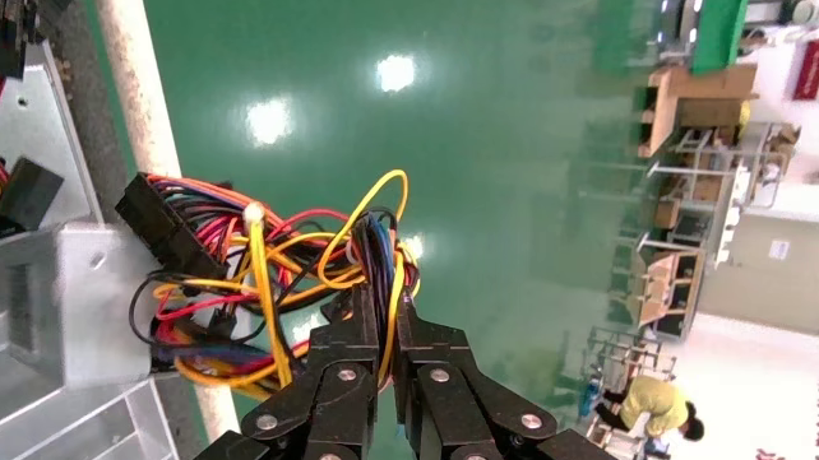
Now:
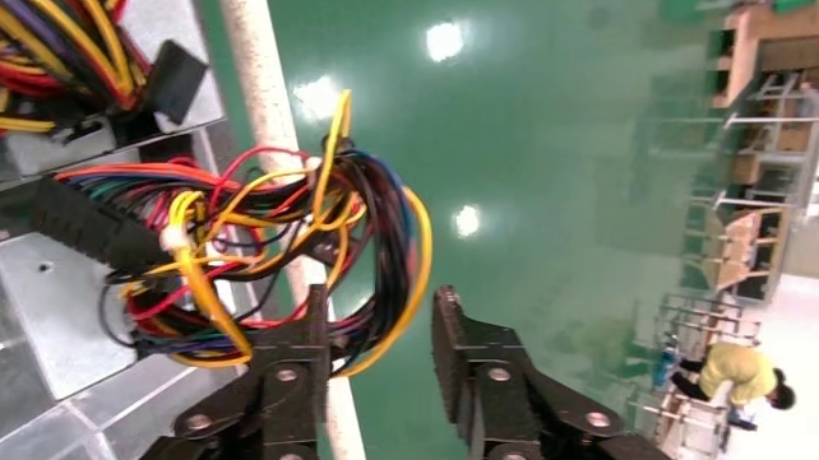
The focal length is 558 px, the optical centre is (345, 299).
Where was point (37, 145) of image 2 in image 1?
out of view
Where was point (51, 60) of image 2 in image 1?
out of view
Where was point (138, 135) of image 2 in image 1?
[0, 232]
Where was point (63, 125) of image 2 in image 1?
out of view
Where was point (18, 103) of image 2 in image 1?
out of view
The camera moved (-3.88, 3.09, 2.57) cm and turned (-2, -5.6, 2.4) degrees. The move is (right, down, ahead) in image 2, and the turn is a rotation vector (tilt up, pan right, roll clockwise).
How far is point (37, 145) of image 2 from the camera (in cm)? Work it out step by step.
Same point in image 1: out of view, so can't triangulate
Depth by eye ≈ 17.3 cm
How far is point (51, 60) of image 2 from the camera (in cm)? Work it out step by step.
Same point in image 1: out of view, so can't triangulate
Depth by eye ≈ 13.6 cm
